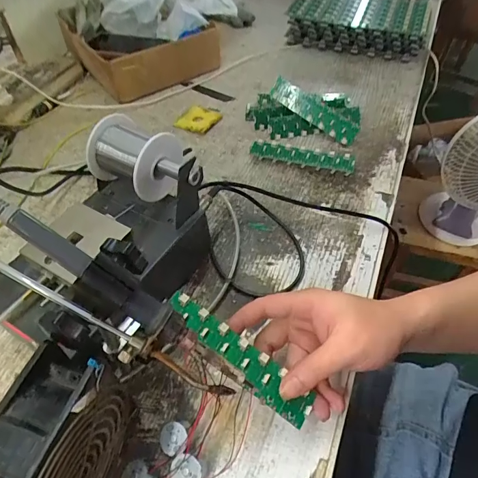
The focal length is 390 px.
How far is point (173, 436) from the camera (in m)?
0.293
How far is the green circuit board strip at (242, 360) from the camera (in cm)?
30.3
